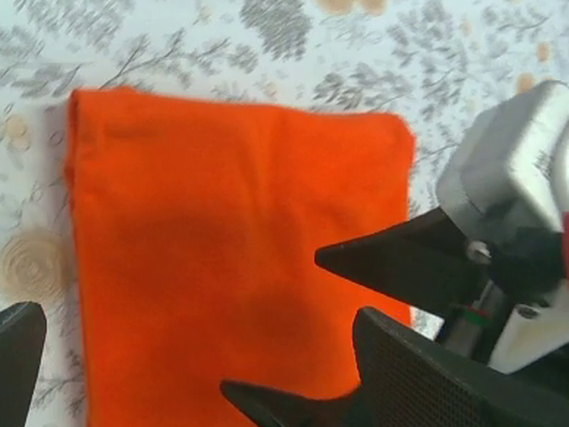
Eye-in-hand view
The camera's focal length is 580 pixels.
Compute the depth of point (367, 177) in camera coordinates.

40.2 cm

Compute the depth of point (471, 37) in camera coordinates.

53.6 cm

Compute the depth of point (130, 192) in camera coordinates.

29.5 cm

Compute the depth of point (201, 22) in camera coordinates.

35.0 cm

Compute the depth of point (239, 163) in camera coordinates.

33.0 cm

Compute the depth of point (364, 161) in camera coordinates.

40.1 cm

